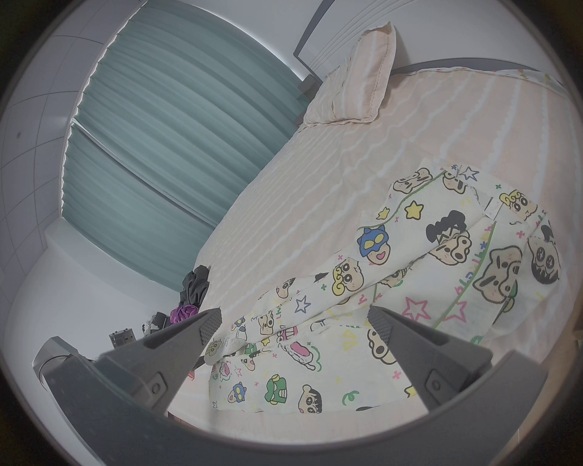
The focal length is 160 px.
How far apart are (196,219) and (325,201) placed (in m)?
1.74

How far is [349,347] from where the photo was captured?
0.14 metres

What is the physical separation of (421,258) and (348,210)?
0.518ft

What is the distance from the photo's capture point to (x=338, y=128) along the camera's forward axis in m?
0.50

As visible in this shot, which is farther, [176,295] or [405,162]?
[176,295]

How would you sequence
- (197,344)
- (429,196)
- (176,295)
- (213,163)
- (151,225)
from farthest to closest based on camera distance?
(176,295)
(151,225)
(213,163)
(429,196)
(197,344)

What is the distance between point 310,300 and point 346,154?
355 mm

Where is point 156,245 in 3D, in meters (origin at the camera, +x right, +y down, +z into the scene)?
(-1.755, 0.154, 1.645)

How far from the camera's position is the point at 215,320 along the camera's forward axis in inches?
3.26

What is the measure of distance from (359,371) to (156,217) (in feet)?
7.09

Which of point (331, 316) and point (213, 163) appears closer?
point (331, 316)

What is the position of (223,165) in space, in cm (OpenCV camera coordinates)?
(-66.8, -67.1, 140.0)

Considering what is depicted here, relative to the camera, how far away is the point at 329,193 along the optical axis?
13.35 inches

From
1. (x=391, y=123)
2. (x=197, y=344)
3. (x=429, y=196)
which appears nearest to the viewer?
(x=197, y=344)

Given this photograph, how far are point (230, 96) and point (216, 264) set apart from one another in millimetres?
1436

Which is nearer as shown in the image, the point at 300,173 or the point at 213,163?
the point at 300,173

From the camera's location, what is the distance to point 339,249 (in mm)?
240

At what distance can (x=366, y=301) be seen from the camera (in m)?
0.16

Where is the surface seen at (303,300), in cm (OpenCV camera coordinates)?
(1.6, 9.3, 20.9)

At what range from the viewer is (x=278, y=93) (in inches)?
46.33

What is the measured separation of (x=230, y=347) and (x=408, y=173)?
1.472ft

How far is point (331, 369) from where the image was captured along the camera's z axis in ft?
0.45

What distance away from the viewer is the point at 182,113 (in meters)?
1.03
